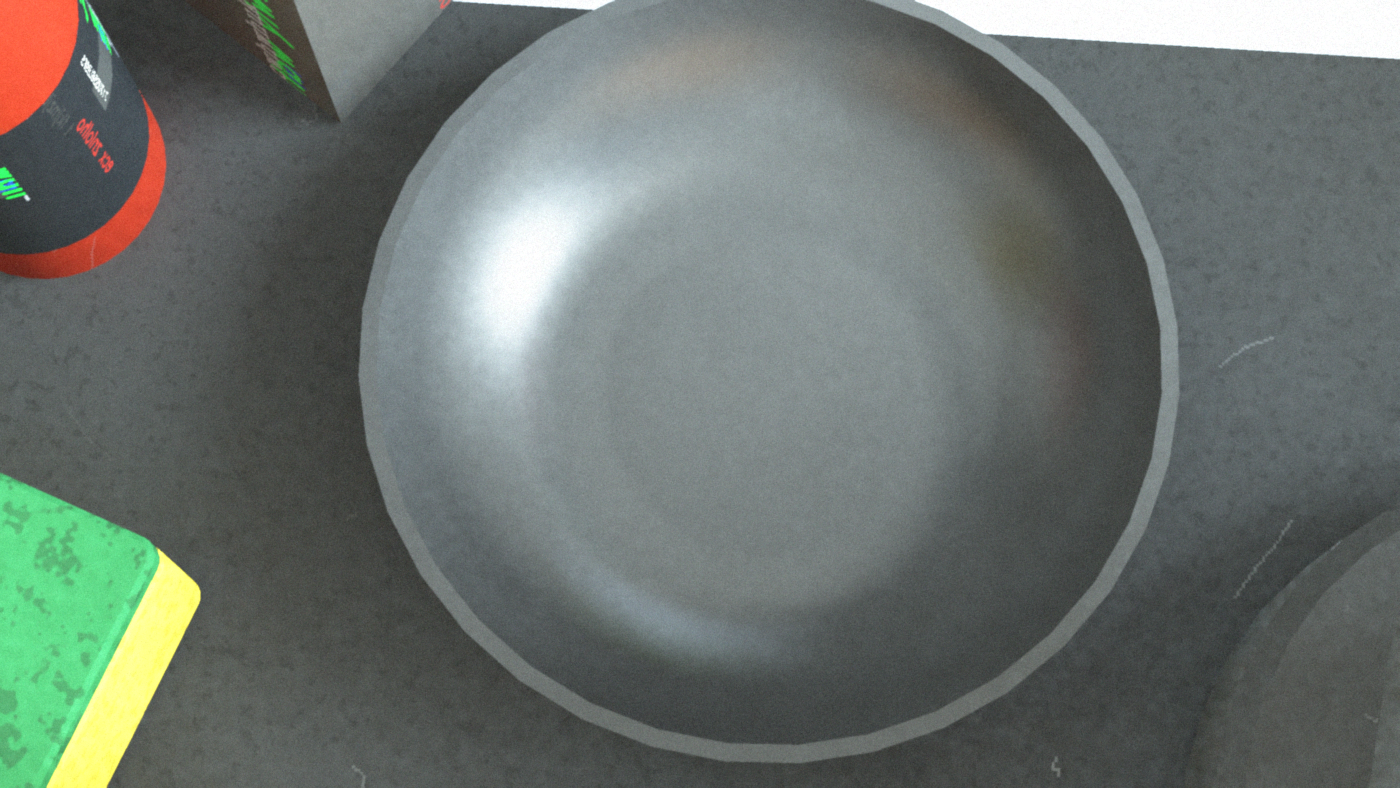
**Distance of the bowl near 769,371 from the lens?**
0.44 meters

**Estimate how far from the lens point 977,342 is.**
0.45 meters

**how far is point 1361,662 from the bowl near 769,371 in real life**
0.12 meters

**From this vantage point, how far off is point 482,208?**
0.44 meters

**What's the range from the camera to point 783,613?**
0.43 meters

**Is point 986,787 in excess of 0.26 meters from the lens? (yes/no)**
Yes

